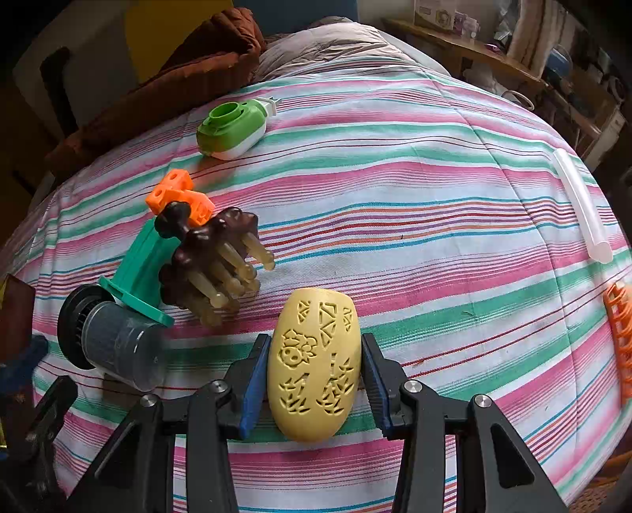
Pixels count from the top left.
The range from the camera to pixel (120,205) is 7.3 inches.
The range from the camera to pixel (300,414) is 3.6 inches.
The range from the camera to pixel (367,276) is 5.5 inches.
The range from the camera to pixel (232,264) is 4.0 inches.
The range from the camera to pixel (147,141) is 8.9 inches.
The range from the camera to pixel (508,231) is 5.6 inches.
